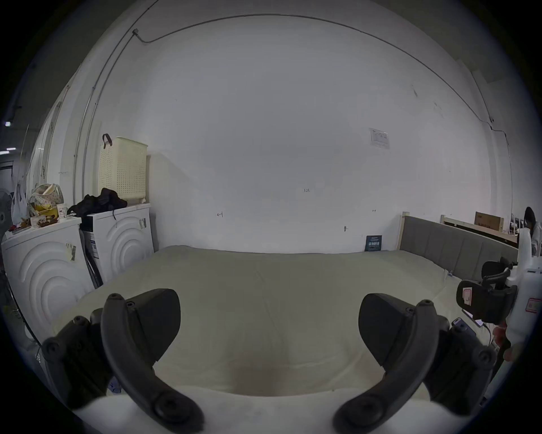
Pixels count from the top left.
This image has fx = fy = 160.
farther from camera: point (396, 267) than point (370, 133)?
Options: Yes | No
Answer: No
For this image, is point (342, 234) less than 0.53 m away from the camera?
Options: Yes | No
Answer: No
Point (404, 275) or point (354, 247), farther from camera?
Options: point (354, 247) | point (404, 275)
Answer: point (354, 247)
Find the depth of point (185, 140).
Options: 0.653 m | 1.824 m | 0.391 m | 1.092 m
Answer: 1.092 m
